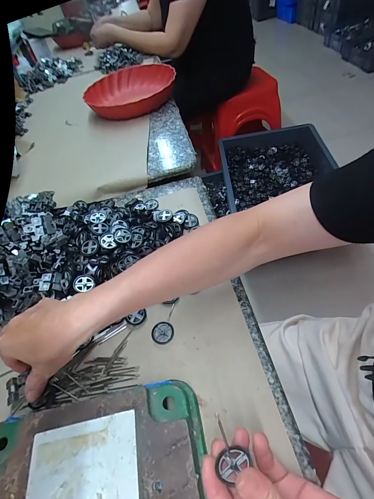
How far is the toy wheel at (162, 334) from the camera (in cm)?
33.6
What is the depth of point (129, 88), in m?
0.687
